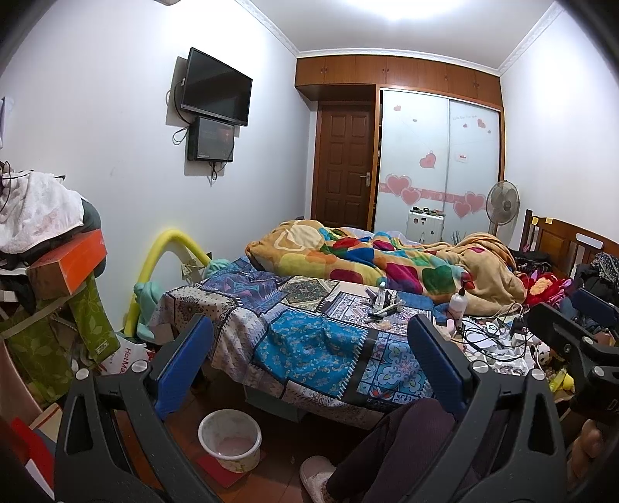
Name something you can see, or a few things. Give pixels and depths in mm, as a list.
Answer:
- white waste bin [230, 437]: 600 mm
- bright blanket [367, 259]: 1030 mm
- patchwork bedspread [309, 348]: 591 mm
- pump bottle [458, 303]: 747 mm

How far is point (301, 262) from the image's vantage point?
1021 millimetres

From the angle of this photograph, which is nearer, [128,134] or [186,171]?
[128,134]

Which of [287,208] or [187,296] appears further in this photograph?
[287,208]

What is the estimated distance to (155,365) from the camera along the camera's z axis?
0.075m

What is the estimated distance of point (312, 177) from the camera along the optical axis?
334.0 centimetres

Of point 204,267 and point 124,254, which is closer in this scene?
point 124,254

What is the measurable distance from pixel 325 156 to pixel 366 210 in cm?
96.3

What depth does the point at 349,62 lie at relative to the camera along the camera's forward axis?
2152 millimetres

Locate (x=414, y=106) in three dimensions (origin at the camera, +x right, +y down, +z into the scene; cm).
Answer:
(116.2, -160.5, 211.9)

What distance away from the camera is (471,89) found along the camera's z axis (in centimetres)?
177.6

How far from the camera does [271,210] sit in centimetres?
254.3

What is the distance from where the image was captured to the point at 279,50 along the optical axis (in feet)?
6.264

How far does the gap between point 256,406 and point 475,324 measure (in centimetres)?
91.4

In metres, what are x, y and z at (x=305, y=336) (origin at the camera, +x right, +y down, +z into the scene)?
(-0.011, 0.230, 0.604)

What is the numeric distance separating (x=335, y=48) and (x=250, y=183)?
2.029 metres

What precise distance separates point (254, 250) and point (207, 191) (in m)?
0.759

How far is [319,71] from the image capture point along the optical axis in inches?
90.63
